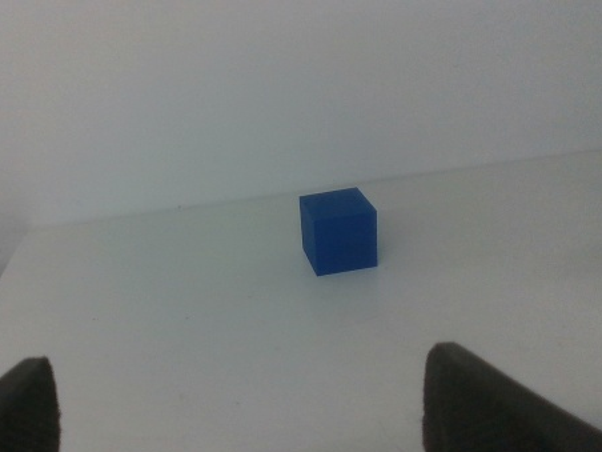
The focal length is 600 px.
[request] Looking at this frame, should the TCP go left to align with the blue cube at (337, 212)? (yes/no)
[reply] No
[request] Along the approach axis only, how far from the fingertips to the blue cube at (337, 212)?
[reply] Approximately 13.6 in
